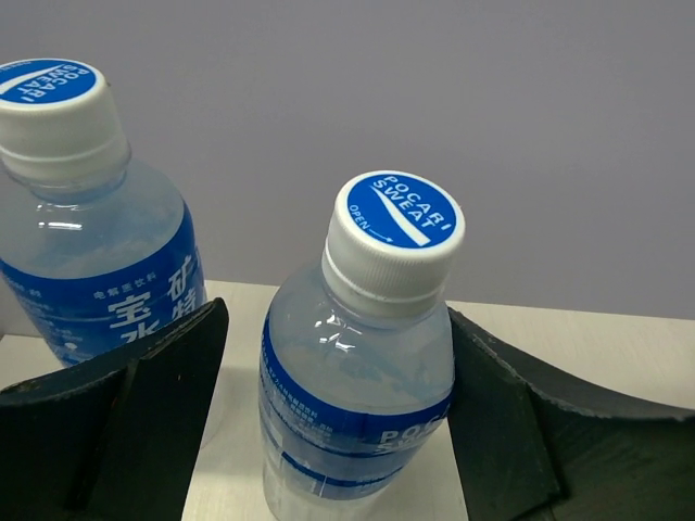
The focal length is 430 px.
1. I need to know if the lilac wall at x=434, y=98 is closer than 300 millimetres to the camera. Yes or no?
Yes
2. I need to know if the spot at x=475, y=363 is closer than 49 millimetres to the camera. Yes or no?
No
3. I need to know if the spot at x=420, y=24 is closer than 500 millimetres to the camera. Yes or no?
Yes
4. I need to know if the spot at x=52, y=462 is closer than 100 millimetres to the camera. Yes or no?
Yes
5. I need to know if the spot at x=151, y=177 is closer than 330 millimetres to the camera. Yes or no?
Yes
6. I need to know if the spot at x=605, y=263 is closer than 570 millimetres to the camera. Yes or no?
Yes
7. Between the spot at x=151, y=177 and the lilac wall at x=434, y=98, how far is it? A rough figure will do. Say it as you would aloud.
One hundred sixty-nine millimetres
